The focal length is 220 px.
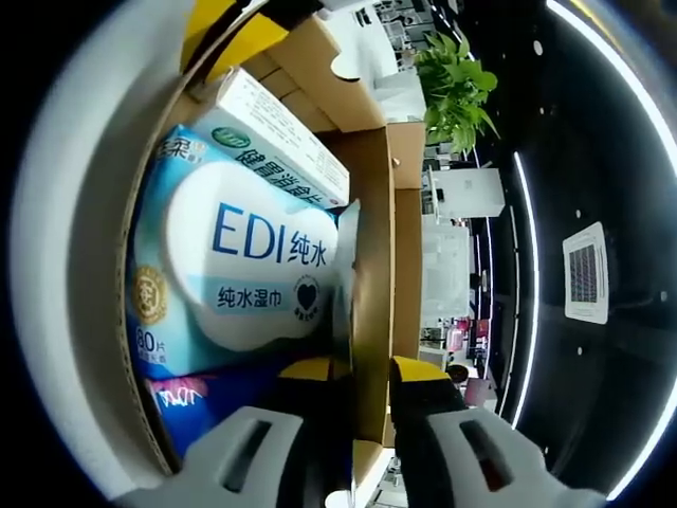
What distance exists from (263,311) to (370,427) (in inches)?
5.66

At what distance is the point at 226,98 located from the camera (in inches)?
2.43

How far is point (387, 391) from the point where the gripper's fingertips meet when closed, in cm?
5.8

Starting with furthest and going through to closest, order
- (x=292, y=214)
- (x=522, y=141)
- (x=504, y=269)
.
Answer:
(x=504, y=269) → (x=522, y=141) → (x=292, y=214)

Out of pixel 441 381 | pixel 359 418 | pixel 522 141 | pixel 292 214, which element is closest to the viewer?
pixel 441 381

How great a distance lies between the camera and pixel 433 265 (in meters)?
1.045

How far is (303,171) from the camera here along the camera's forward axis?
11.7 cm

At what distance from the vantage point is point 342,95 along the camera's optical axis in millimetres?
141

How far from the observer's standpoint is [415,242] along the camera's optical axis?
1.047 feet

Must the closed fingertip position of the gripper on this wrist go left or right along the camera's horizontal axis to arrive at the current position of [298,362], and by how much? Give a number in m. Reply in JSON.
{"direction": "left", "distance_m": 0.039}

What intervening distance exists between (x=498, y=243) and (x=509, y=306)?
1514mm

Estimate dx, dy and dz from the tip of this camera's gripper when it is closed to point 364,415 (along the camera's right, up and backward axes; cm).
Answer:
(-0.3, -7.6, -2.5)

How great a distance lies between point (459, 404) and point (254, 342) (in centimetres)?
8.8

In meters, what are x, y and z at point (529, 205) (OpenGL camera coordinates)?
(3.165, 0.958, -3.051)

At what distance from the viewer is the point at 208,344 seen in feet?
0.227

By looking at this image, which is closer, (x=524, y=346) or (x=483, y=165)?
(x=524, y=346)

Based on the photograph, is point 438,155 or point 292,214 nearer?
point 292,214

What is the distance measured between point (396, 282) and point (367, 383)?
177 mm

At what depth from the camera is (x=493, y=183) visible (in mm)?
4648

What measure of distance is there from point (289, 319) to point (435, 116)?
60.3 centimetres

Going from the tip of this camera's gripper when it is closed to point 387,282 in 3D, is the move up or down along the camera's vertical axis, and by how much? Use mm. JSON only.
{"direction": "up", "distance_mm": 38}

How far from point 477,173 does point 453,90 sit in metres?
5.573

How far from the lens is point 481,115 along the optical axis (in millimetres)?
445

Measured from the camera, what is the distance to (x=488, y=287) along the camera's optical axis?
4.745m

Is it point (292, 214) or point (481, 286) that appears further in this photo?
point (481, 286)

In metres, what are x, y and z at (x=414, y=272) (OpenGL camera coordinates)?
(0.085, -0.020, -0.314)

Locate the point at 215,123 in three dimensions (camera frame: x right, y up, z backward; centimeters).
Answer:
(-5.9, 5.8, -6.8)
